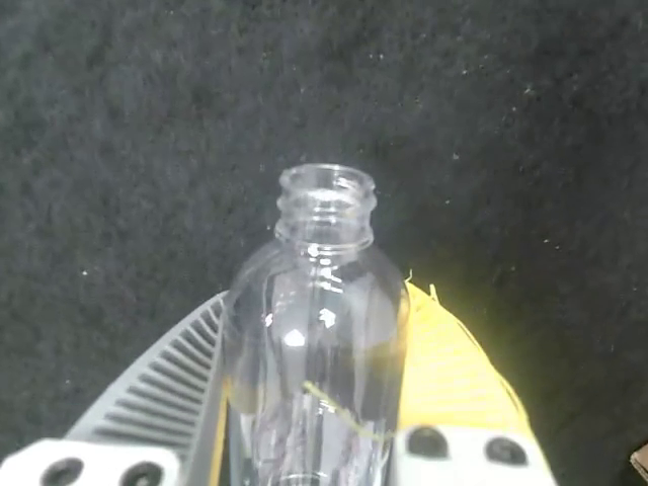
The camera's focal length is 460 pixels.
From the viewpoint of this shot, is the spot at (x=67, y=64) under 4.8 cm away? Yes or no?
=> No
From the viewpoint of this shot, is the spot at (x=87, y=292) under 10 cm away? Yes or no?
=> No
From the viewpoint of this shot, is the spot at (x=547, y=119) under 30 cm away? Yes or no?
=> Yes
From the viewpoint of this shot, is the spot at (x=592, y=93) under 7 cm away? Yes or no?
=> No
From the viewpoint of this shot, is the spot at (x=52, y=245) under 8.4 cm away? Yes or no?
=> No
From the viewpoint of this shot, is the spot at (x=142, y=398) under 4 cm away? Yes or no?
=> No
